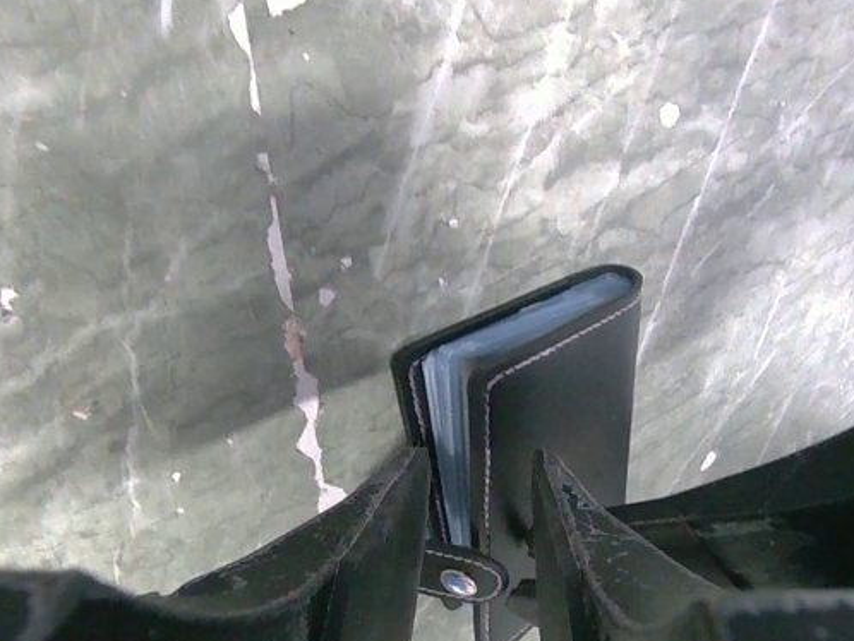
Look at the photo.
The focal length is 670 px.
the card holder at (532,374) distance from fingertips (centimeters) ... 2.9
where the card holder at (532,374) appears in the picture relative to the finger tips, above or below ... above
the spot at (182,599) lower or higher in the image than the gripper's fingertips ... lower
